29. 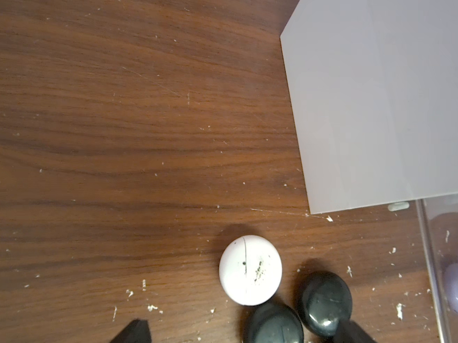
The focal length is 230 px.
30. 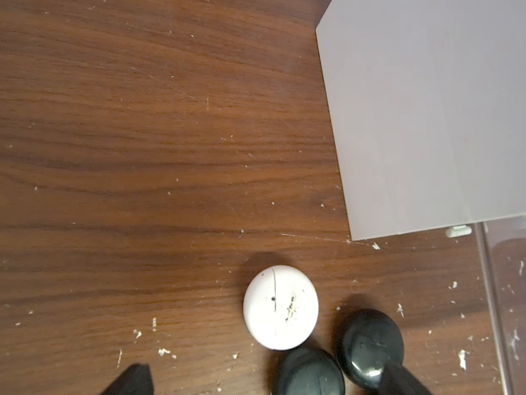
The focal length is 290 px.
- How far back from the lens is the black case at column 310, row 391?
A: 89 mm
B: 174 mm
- B
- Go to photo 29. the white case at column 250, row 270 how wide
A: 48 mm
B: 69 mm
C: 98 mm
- A
